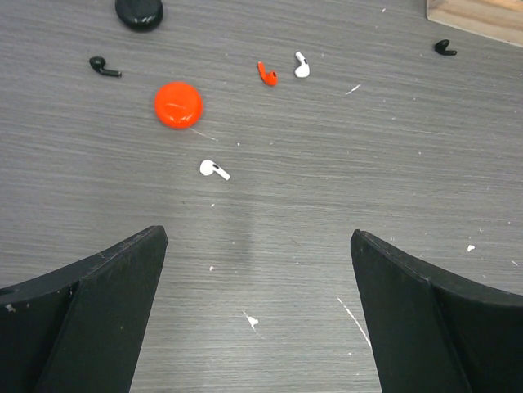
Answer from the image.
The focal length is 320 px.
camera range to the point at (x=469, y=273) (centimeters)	38.2
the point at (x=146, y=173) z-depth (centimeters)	33.0
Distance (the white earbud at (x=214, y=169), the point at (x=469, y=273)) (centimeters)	32.7
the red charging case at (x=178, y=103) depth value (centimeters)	32.4
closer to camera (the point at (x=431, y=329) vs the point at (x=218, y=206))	point at (x=431, y=329)
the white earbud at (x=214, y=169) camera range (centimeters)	33.2
